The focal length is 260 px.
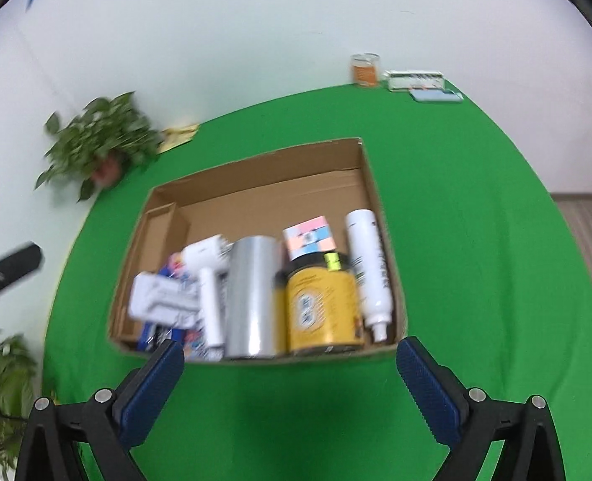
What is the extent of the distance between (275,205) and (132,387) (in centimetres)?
34.8

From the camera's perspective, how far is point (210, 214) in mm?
421

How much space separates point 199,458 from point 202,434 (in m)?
0.034

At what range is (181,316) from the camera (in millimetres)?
268

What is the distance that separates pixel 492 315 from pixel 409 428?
0.512 feet

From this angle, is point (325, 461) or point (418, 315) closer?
point (325, 461)

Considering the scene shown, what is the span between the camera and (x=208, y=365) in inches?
10.86

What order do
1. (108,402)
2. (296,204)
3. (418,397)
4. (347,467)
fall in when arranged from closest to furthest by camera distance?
(108,402)
(418,397)
(347,467)
(296,204)

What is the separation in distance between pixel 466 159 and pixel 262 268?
0.390m

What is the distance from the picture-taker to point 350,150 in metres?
0.384

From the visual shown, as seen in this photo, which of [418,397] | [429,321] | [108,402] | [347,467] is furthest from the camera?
[429,321]

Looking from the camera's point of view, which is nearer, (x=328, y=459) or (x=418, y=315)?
(x=328, y=459)

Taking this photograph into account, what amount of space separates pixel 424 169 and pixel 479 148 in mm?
151

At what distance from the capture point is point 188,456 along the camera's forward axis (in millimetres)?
207

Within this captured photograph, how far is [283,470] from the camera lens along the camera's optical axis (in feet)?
0.610

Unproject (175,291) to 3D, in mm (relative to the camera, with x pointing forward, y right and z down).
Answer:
(274, -140, 58)

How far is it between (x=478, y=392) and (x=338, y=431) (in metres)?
0.205

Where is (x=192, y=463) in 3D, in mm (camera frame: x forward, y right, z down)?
(201, -123, 263)

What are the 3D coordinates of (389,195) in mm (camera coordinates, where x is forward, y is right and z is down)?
(357, 136, -67)

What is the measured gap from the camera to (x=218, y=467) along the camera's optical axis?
0.196 m

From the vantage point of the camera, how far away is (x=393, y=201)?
1.146ft

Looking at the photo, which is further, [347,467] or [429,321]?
[429,321]

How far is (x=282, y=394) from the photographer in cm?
23.9
